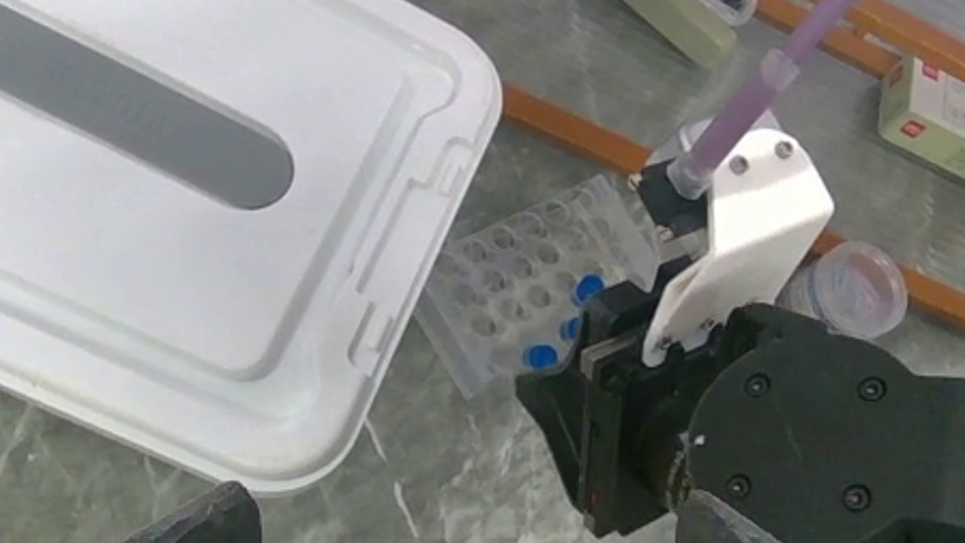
Query: Right or left: which way to slide the gripper toward the lid seen at [16, 108]?
[A] left [B] right
Result: A
Query: Robot, how far forward along the approach axis is the lid seen at [16, 108] from your fingertips?
[A] 5 inches [B] 8 inches
Result: B
